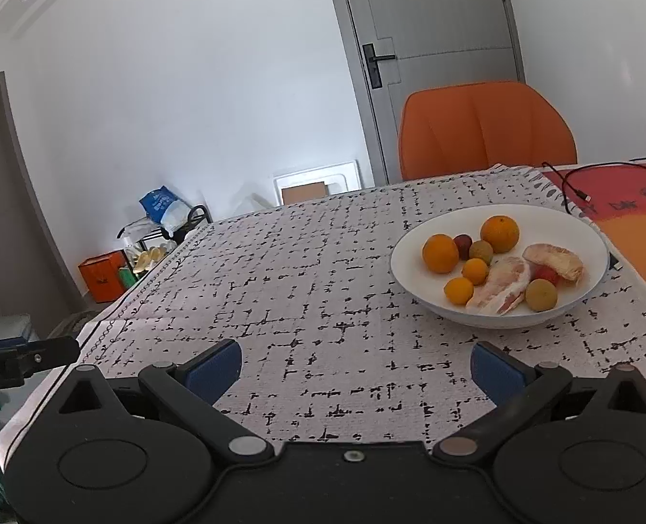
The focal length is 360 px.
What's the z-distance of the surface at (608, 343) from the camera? 203 mm
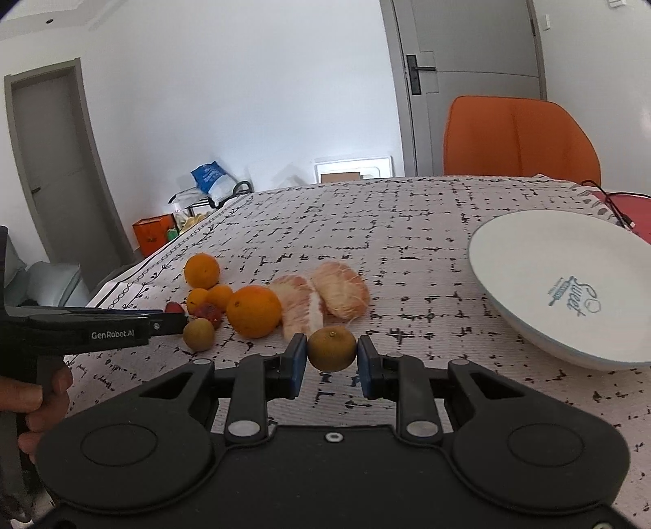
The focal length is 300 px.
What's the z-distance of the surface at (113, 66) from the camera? 1569 mm
